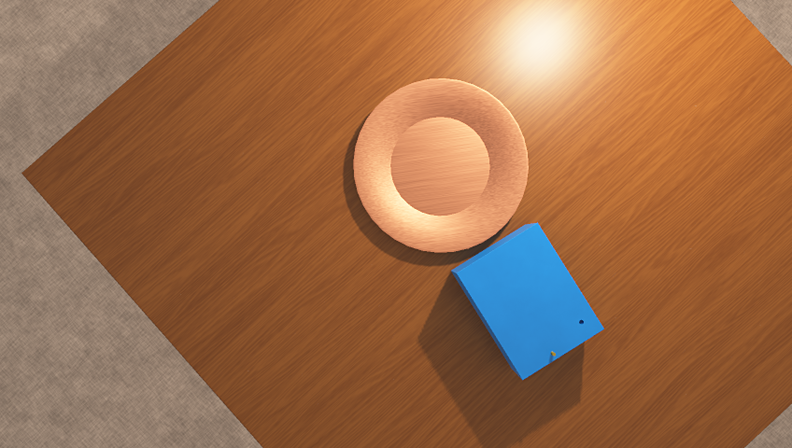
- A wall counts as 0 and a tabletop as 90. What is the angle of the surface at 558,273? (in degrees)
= 90
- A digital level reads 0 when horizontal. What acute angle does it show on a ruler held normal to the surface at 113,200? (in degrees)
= 90
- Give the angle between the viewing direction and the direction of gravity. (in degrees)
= 2
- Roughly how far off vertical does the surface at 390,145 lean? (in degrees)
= 74
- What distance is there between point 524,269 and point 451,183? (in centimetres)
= 17.1
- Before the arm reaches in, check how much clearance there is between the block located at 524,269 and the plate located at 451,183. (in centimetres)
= 1.2
